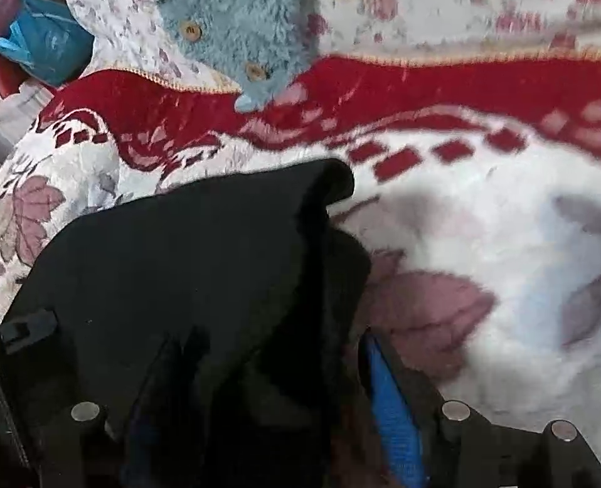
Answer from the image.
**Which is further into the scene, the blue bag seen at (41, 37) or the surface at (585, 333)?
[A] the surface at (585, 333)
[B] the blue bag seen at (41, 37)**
[B]

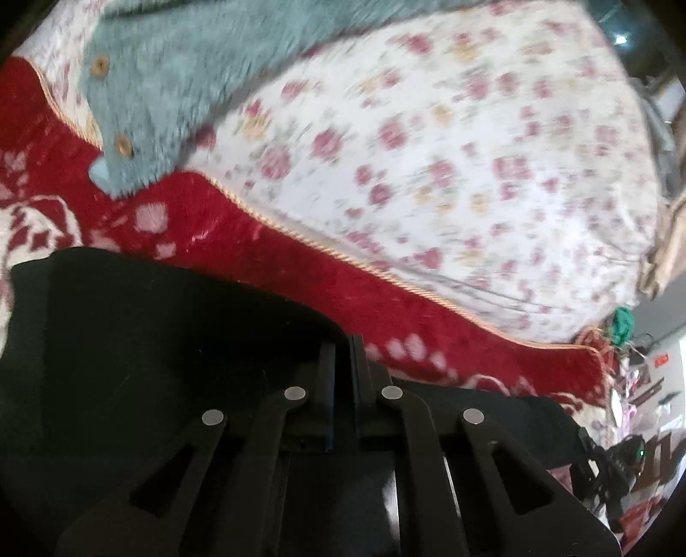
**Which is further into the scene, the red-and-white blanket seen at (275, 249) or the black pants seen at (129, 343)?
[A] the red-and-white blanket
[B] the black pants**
[A]

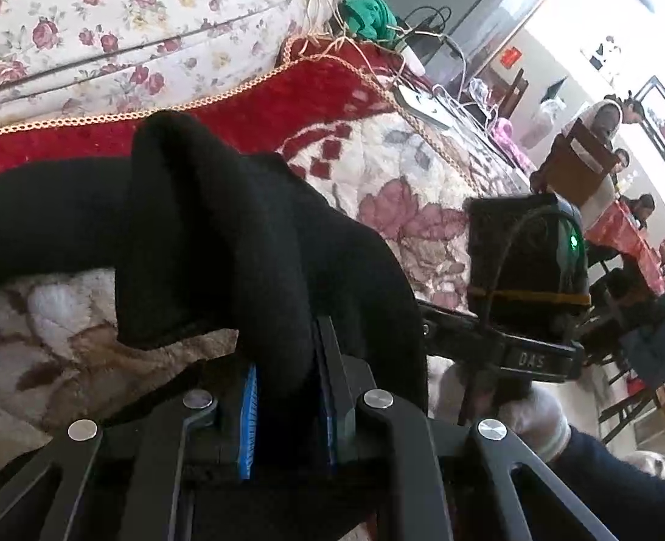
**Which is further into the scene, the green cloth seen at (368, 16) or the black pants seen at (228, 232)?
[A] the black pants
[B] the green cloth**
[B]

